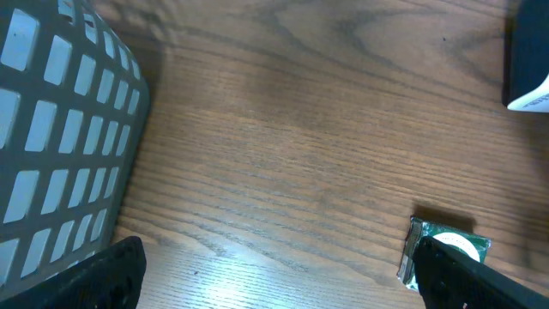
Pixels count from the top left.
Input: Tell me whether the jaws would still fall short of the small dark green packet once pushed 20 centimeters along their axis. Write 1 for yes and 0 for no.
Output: 0
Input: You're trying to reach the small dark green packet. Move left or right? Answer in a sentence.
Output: I'm going with right.
